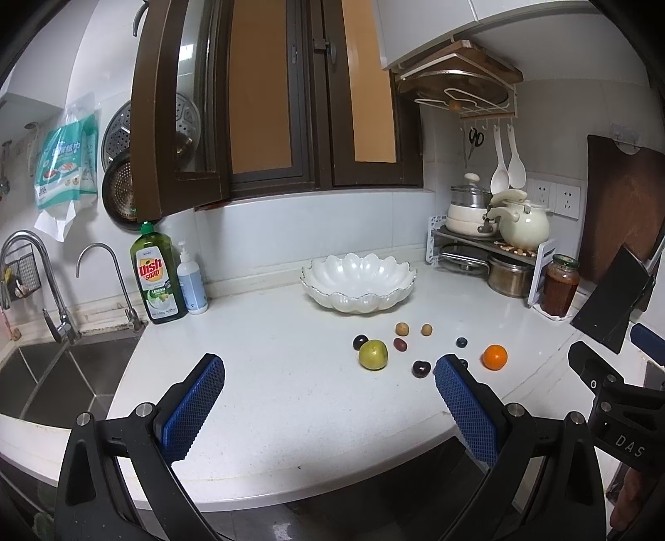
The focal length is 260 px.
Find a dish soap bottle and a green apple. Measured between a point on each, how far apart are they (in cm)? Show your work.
Dish soap bottle: at (156, 277), depth ≈ 50.8 cm
Green apple: at (373, 354), depth ≈ 38.0 cm
Offset across the image ≈ 49.2 cm
Depth offset = 50.8 − 38.0 = 12.8 cm
Straight-line distance = √(offset across the image² + depth offset²) = √(49.2² + 12.8²) = 50.8 cm
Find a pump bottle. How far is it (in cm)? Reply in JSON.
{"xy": [191, 281], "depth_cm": 55.6}
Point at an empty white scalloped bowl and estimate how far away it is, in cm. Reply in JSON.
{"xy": [358, 277], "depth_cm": 71.8}
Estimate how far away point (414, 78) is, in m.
0.482
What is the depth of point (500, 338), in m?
0.427
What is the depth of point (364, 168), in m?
0.768
